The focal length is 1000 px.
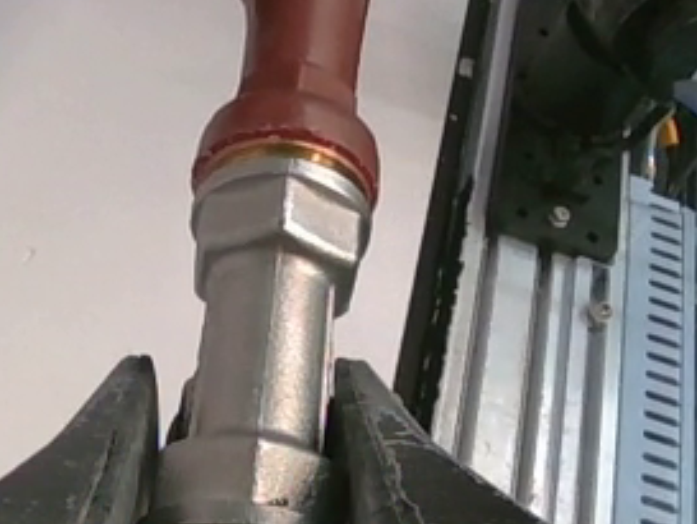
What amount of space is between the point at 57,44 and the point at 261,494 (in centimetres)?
45.1

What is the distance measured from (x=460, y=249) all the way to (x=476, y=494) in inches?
16.78

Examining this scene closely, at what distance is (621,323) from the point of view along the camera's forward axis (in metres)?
0.520

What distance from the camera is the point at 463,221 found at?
52.8cm

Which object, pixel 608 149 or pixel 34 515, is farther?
pixel 608 149

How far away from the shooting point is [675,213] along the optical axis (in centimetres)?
57.1

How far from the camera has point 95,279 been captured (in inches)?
17.67

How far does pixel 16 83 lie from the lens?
49.3 centimetres

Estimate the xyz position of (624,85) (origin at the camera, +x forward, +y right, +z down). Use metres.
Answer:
(0.529, 0.142, -0.091)

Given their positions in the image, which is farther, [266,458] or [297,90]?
[297,90]

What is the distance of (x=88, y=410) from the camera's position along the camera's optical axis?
0.394 feet

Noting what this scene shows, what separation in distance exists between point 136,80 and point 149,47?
0.025 meters

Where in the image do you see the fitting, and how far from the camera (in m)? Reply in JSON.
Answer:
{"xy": [259, 415], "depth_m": 0.119}

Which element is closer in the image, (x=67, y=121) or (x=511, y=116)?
(x=67, y=121)

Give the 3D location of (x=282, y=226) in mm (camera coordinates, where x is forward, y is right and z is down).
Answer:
(135, -9, -5)

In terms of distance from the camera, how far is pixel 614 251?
0.536 m

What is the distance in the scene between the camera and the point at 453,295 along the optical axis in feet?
1.650
